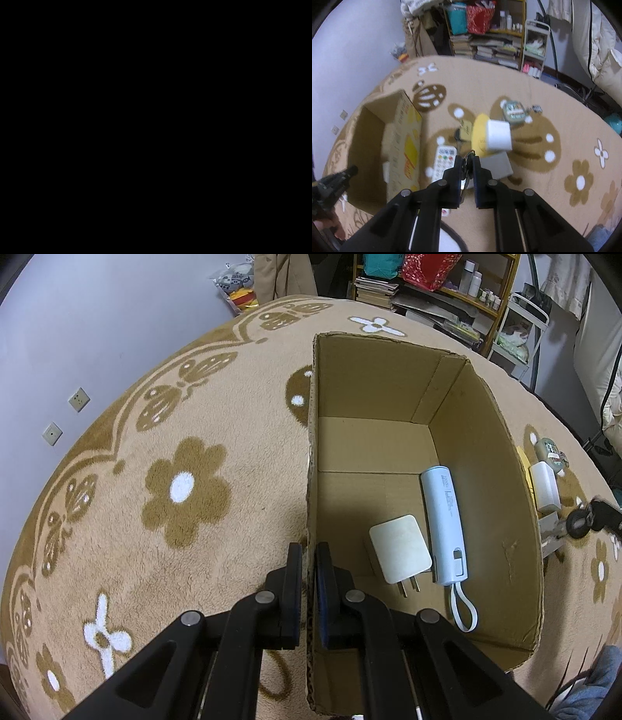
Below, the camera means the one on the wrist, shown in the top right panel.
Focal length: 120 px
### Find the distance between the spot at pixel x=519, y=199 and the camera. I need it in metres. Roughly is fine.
approximately 0.06 metres

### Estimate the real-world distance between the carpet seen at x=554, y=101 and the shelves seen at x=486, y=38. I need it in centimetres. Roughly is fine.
approximately 94 centimetres

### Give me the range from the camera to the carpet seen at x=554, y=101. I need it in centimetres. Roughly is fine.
approximately 29 centimetres

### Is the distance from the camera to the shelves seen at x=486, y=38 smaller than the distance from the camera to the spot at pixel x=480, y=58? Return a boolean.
true

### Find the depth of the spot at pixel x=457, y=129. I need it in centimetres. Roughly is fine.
approximately 27 centimetres

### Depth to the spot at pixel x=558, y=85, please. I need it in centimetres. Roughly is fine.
approximately 83 centimetres

